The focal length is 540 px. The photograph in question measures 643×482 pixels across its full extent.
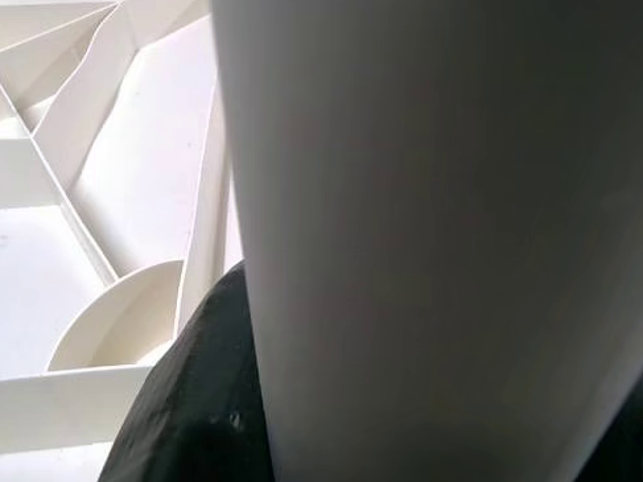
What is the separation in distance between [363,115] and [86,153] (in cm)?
29.8

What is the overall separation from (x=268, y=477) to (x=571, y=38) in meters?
0.055

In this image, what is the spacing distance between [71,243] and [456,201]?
0.237 m

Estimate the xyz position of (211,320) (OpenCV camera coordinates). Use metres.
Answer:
(-0.013, 0.010, 0.067)

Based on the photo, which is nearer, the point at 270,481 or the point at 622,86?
the point at 622,86

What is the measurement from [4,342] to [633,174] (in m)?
0.210

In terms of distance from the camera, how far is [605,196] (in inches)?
1.82

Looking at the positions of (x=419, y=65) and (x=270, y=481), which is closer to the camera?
(x=419, y=65)

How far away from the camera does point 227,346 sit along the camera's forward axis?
0.209ft

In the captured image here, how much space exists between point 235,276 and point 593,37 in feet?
0.170

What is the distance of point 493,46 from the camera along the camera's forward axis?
4.1 cm

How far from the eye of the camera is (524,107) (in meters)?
0.043

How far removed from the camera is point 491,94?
4.2 centimetres

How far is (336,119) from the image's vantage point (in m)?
0.047

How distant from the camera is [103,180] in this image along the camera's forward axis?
289 millimetres

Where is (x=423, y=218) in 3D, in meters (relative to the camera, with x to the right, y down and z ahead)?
(0.009, -0.002, 0.049)

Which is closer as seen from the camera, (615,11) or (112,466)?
(615,11)

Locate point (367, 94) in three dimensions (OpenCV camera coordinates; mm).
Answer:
(4, -12, 45)

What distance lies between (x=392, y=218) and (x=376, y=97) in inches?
0.46

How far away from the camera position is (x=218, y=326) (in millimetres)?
66

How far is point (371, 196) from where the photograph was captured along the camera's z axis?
0.162 ft
